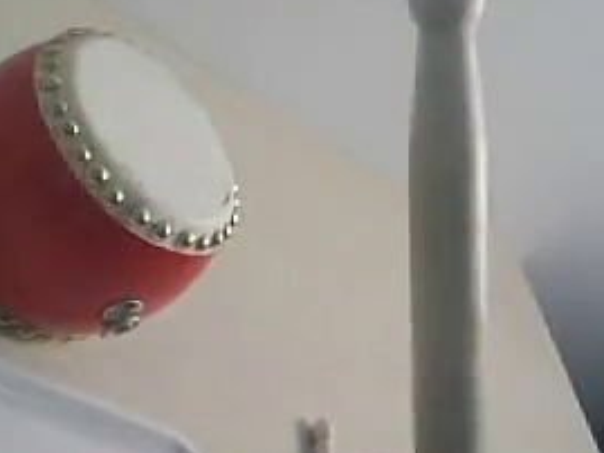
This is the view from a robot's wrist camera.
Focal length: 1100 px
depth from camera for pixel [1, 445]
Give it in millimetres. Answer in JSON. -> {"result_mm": 482}
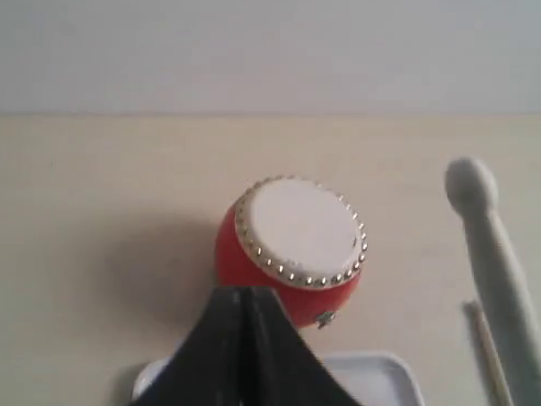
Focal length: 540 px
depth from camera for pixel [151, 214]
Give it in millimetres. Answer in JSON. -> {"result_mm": 575}
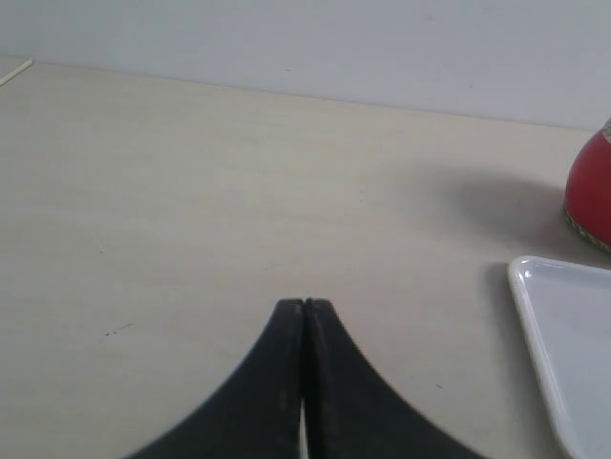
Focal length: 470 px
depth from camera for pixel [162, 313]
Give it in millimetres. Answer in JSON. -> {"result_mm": 332}
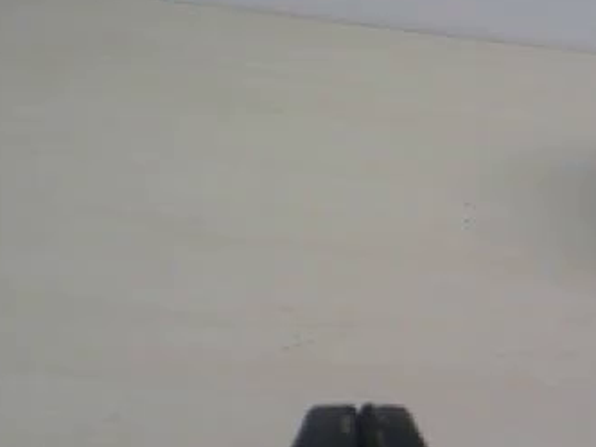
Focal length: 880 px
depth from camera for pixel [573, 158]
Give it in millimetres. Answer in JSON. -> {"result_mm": 531}
